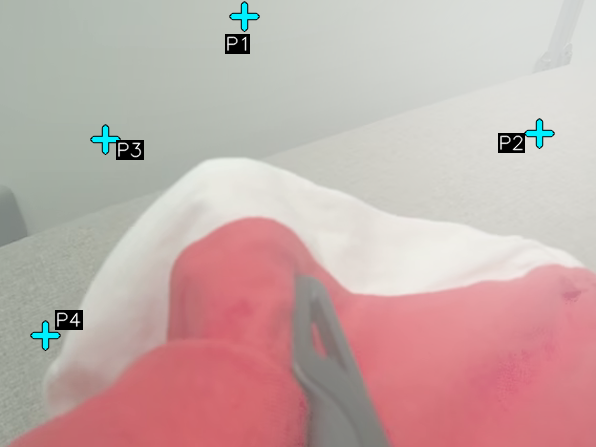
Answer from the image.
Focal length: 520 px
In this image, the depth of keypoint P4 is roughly 227 mm.
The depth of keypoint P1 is 621 mm.
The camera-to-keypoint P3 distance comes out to 596 mm.
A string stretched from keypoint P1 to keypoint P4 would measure 494 mm.
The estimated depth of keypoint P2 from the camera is 389 mm.
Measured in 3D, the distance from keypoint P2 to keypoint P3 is 454 mm.
